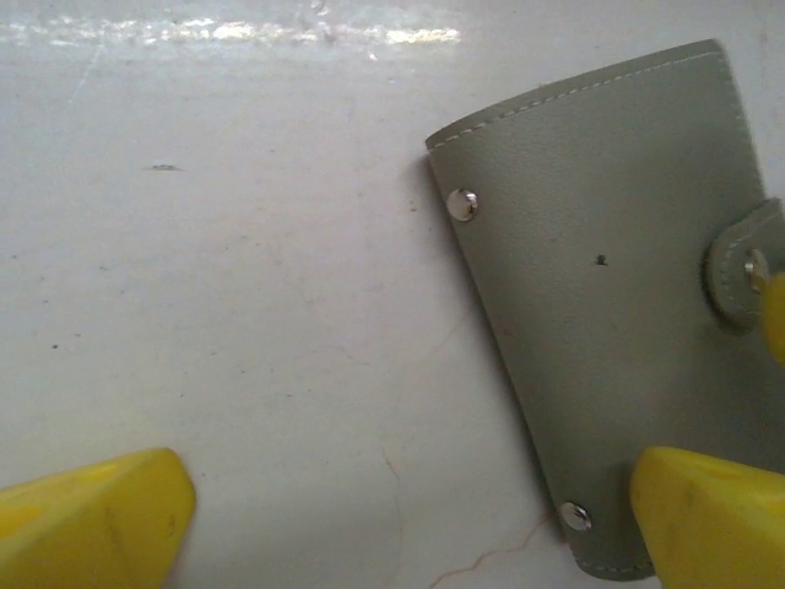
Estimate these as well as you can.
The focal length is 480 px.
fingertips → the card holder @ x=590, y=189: 67 millimetres.
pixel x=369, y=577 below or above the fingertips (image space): Below.
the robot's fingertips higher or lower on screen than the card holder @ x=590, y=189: Lower.
